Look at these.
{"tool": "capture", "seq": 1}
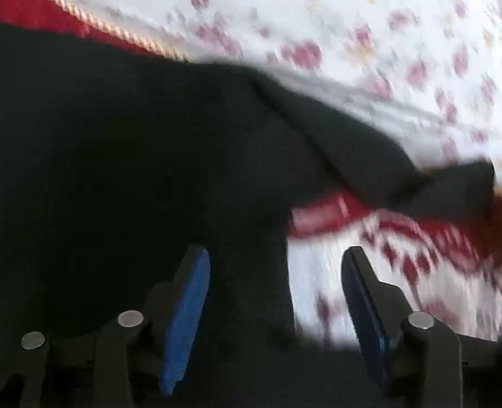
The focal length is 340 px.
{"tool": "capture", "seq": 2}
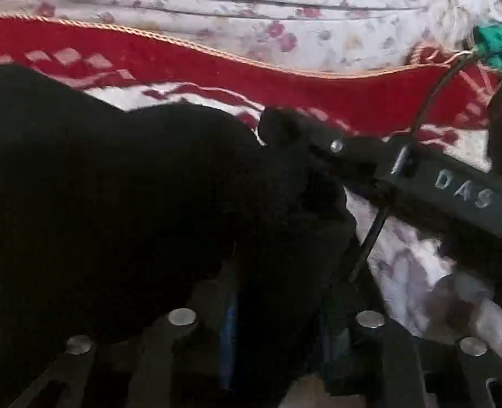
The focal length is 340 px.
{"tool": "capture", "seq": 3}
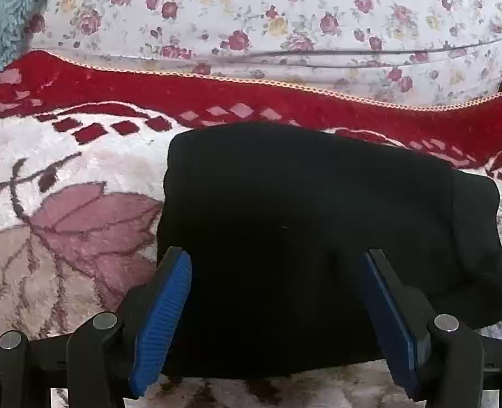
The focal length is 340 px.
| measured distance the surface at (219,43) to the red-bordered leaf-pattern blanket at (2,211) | 30 cm. |
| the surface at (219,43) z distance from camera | 37 cm. |
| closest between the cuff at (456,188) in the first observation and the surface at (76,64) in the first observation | The surface at (76,64) in the first observation. |
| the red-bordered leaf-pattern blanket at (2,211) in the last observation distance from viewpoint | 19 cm. |
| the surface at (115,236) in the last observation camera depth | 21 cm. |
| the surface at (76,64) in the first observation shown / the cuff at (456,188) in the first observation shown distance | 39 cm. |
